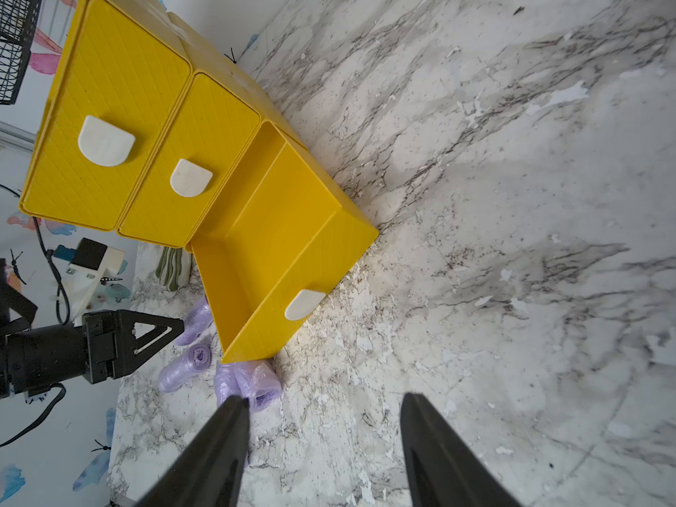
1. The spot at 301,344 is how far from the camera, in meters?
0.298
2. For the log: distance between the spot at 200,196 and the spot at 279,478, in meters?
0.287
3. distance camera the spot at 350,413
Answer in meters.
0.249
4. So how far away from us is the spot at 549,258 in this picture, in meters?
0.192
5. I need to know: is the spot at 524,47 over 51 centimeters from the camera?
Nope.
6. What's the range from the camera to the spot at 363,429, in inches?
9.4
